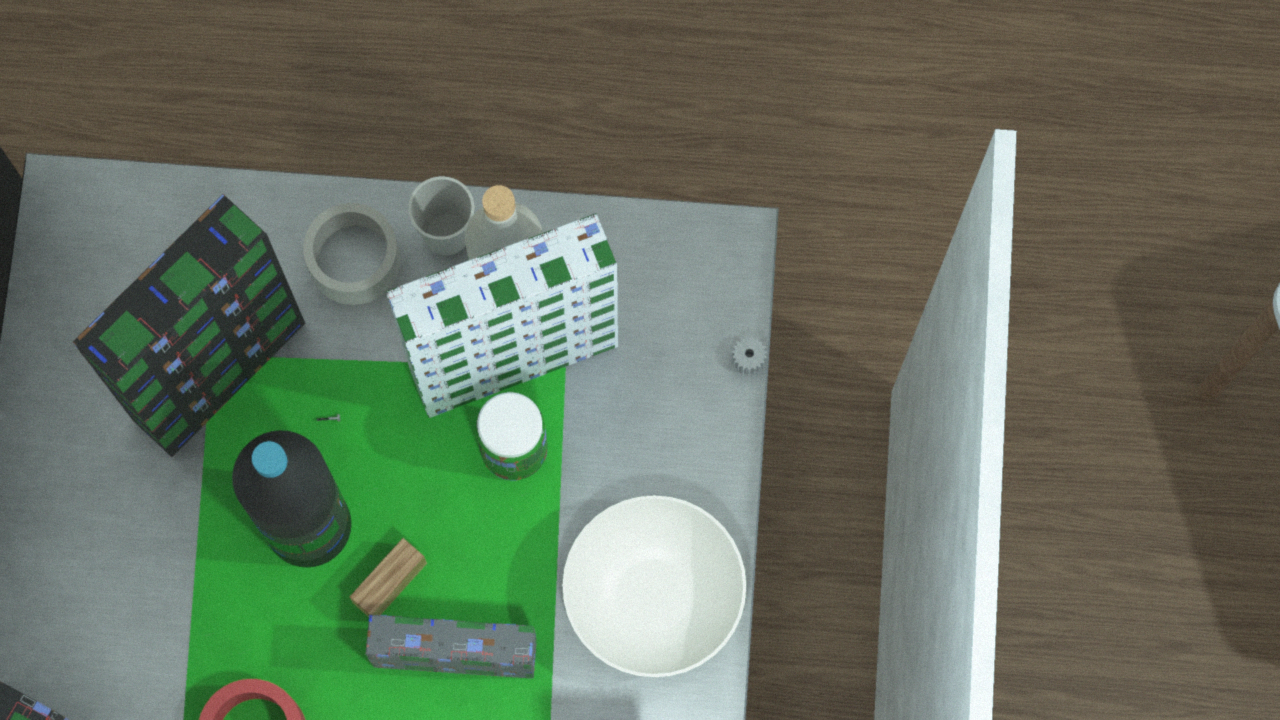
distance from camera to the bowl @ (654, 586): 8.8ft
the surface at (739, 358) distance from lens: 9.0ft
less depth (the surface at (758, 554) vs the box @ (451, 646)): the box @ (451, 646)
